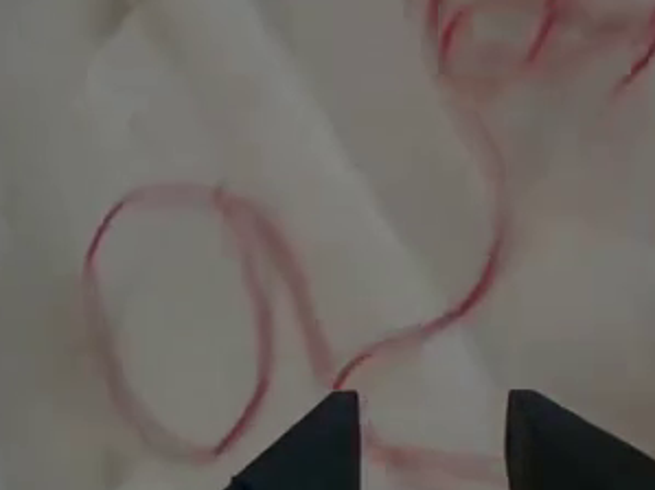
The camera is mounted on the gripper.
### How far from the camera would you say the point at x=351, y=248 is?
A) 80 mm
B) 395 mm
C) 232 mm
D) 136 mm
C

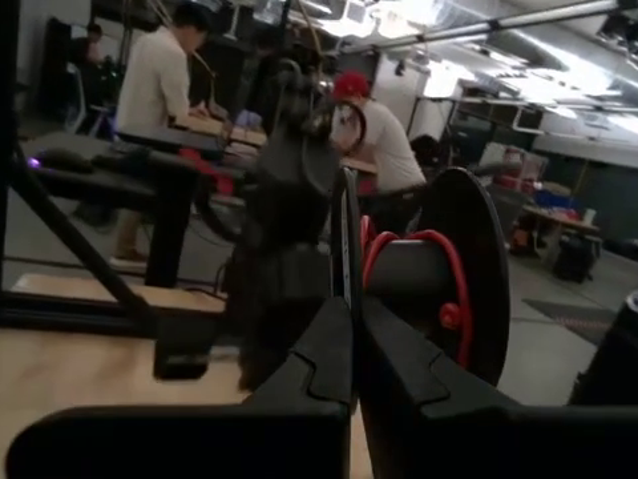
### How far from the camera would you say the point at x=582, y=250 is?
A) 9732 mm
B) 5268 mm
B

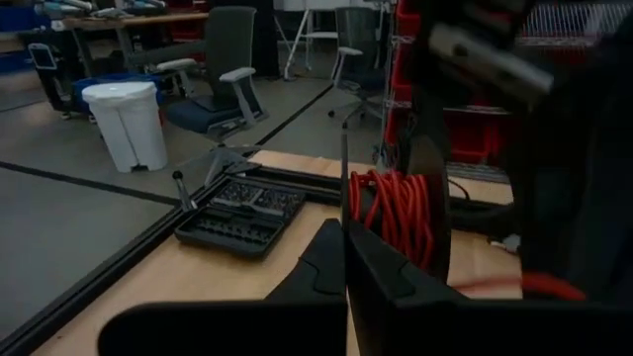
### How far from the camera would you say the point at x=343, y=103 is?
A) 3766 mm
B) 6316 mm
A

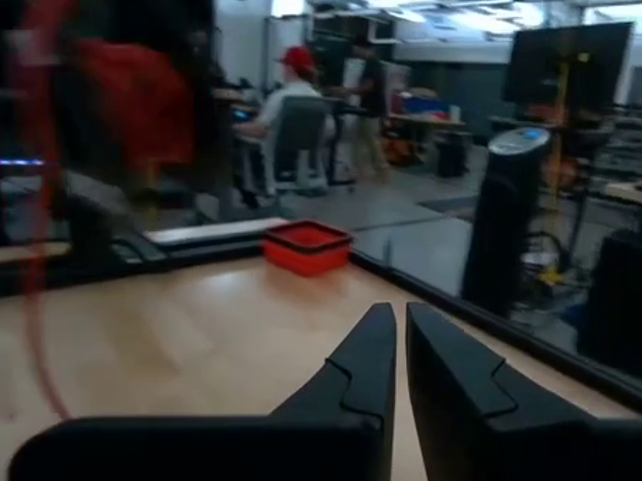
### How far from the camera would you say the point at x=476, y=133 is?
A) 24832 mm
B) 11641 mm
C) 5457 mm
C

